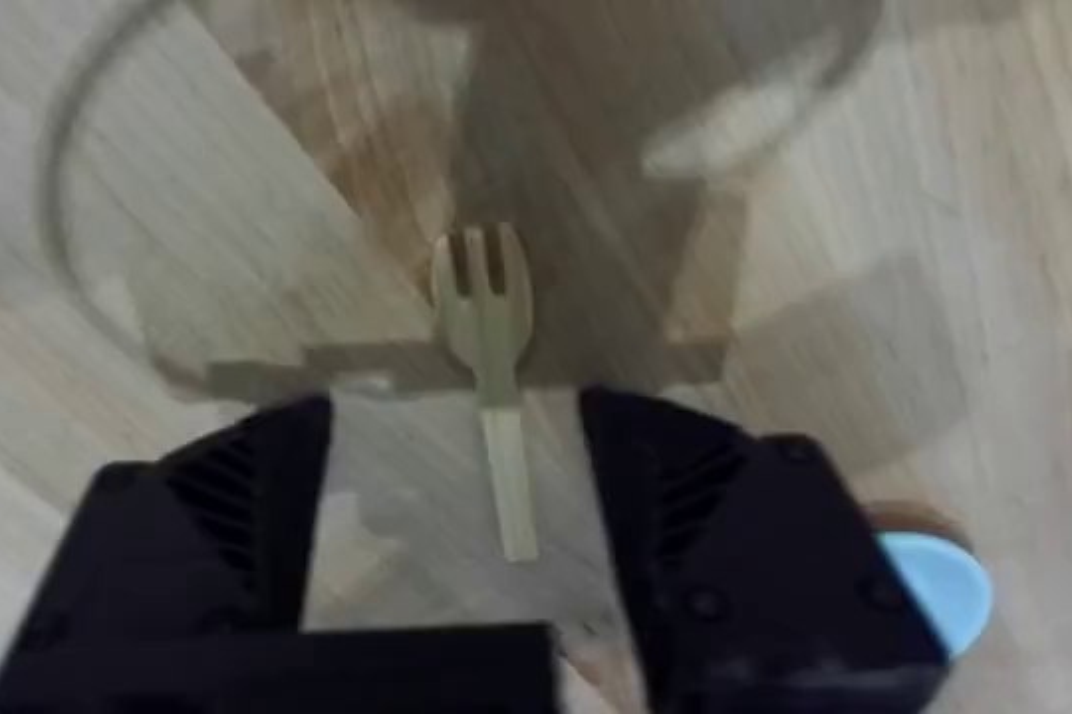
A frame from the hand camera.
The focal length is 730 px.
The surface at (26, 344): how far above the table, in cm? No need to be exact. 0 centimeters.
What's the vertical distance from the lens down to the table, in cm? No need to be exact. 17 centimeters.
